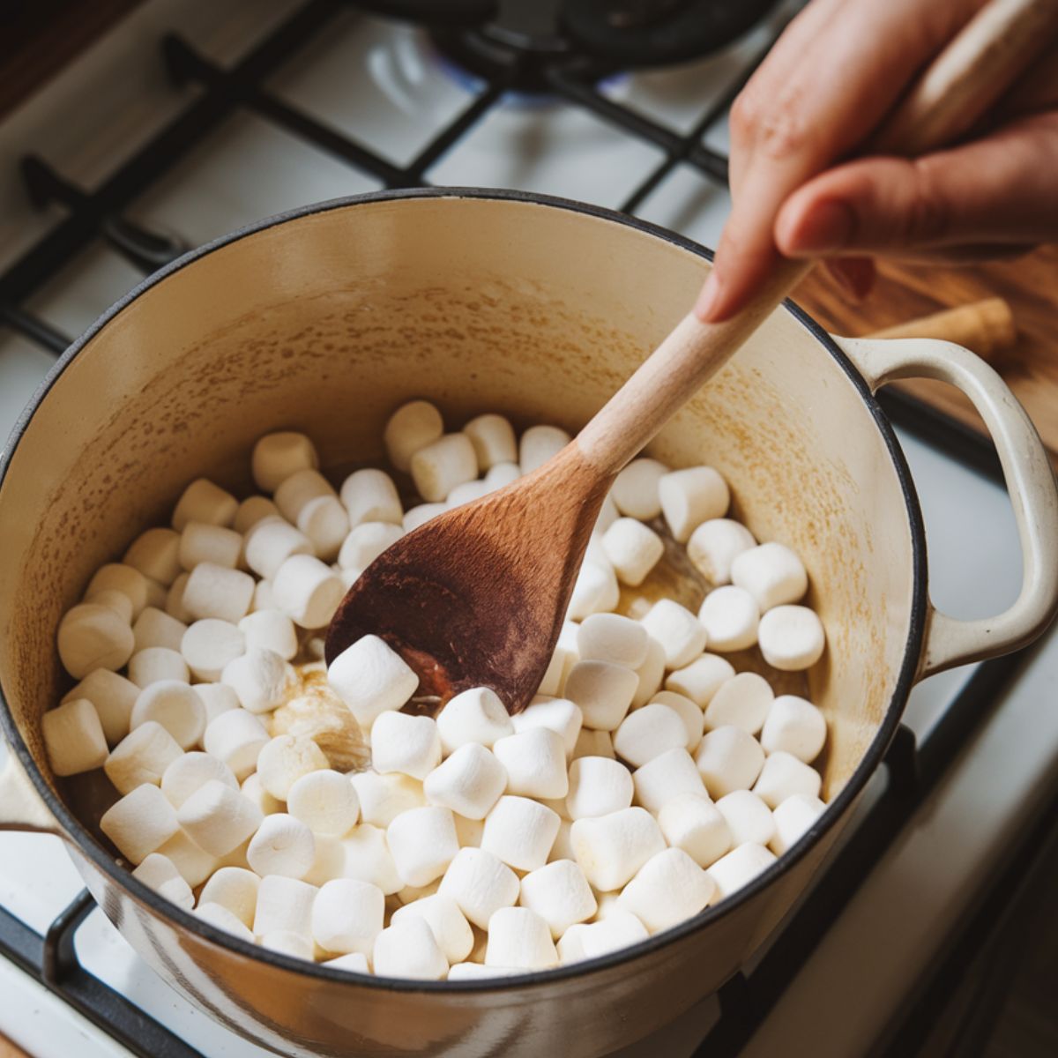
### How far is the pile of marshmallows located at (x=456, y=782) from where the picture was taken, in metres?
About 0.495 metres

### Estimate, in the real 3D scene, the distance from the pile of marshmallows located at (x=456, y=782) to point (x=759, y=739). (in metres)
About 0.092 metres

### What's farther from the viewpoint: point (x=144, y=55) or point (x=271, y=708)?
Point (x=144, y=55)

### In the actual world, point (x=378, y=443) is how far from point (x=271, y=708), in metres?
About 0.101 metres

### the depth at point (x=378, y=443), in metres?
About 0.597 metres

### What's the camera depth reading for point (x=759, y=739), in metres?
About 0.540 metres

